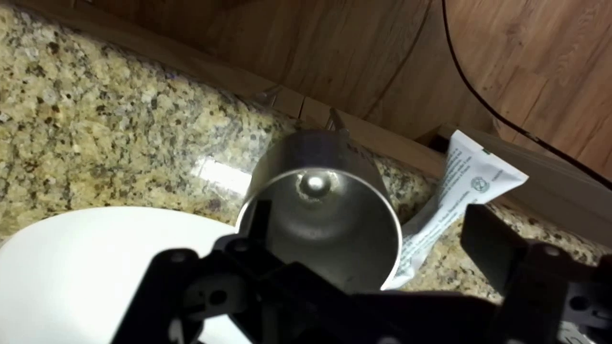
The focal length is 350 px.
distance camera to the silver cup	27.3 cm
